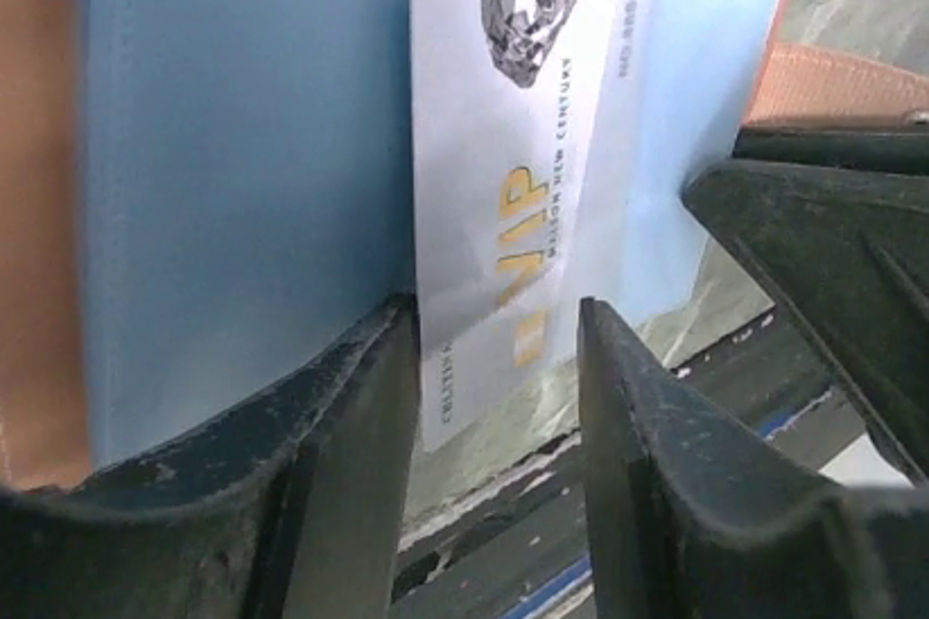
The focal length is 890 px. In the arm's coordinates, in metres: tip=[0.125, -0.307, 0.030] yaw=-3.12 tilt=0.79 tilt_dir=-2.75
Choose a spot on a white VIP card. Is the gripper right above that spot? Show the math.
White VIP card: pixel (527, 30)
Going straight down, the gripper lands at: (498, 291)
Gap right in the picture ≈ 0.007 m
Gap up in the picture ≈ 0.047 m
Picture right, in the arm's axes = (cos(yaw), sin(yaw)) = (cos(-3.12), sin(-3.12)) = (-1.000, -0.022)
Picture up, in the arm's axes = (-sin(yaw), cos(yaw)) = (0.022, -1.000)
Move = gap right · picture right + gap up · picture up = 0.007 · (-1.000, -0.022) + 0.047 · (0.022, -1.000) = (-0.006, -0.047) m
Target = tip + move = (0.125, -0.307) + (-0.006, -0.047) = (0.119, -0.354) m
Length of the move = √((-0.006)² + (-0.047)²) = 0.047 m
Lined up (within 0.02 m)? 0.047 ≥ 0.02, so no
